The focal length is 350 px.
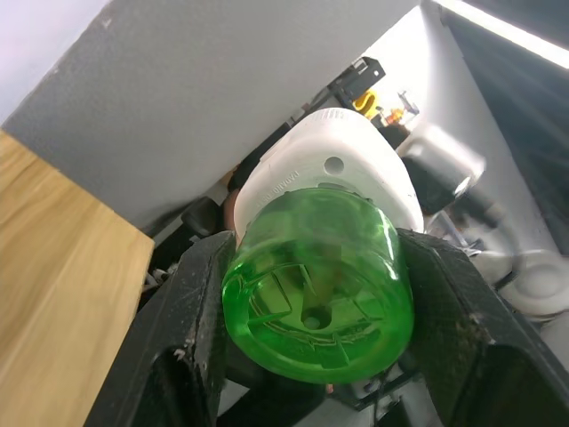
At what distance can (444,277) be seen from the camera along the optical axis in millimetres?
68

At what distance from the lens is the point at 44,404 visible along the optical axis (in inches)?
11.61

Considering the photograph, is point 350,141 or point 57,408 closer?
point 350,141

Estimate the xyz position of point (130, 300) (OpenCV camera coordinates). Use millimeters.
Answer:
(-198, 113, 452)

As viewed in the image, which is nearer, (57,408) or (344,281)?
(344,281)

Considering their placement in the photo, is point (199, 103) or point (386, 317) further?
point (199, 103)

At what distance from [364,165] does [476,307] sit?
51mm

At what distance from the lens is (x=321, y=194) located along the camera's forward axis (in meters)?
0.093

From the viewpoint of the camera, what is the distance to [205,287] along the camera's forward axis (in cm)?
7.0

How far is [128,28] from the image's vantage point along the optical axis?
607 mm

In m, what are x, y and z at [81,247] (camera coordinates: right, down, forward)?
(-0.259, 0.045, 0.447)

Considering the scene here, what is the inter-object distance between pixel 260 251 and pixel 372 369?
3.8 cm

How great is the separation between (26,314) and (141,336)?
360 millimetres

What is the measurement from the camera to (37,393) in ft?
0.974

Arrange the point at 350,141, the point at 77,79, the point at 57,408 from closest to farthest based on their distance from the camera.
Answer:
the point at 350,141, the point at 57,408, the point at 77,79

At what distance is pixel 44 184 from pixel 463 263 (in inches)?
21.30

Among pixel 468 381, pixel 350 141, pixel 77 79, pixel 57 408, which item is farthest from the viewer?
pixel 77 79

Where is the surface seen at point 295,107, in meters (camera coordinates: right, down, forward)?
(0.027, -0.253, 0.846)

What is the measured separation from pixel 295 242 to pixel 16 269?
0.397m

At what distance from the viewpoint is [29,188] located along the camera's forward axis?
44.5 cm

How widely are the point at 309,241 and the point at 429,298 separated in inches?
1.08

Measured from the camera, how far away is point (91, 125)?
69.2 centimetres

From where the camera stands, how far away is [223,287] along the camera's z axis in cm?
7.7
